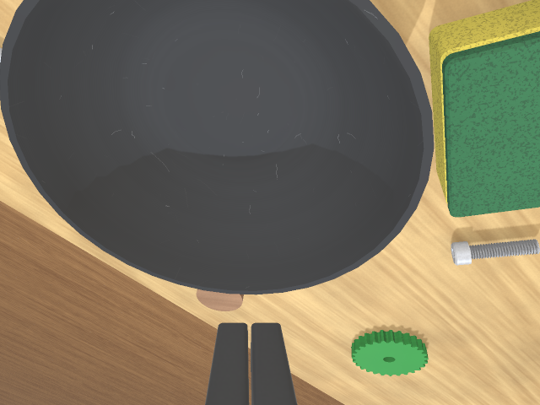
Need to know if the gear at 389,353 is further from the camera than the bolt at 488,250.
yes

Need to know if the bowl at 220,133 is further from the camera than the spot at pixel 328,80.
yes

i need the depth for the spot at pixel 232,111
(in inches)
about 7.2 inches

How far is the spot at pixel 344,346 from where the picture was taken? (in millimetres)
about 320 millimetres

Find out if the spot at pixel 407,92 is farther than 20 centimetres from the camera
no

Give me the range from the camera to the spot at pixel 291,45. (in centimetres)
about 15.8 centimetres

